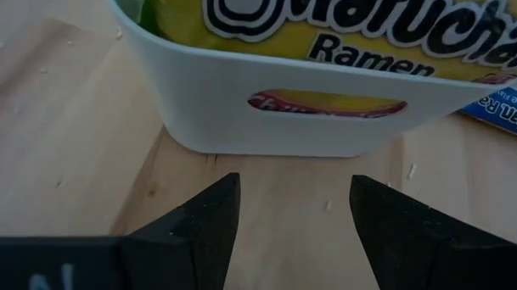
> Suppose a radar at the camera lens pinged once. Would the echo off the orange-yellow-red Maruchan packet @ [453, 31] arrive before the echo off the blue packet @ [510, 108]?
yes
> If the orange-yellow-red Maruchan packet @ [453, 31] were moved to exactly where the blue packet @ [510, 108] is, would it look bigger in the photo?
no
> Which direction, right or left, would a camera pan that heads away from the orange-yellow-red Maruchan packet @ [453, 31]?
left
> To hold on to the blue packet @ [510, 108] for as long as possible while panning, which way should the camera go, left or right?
right
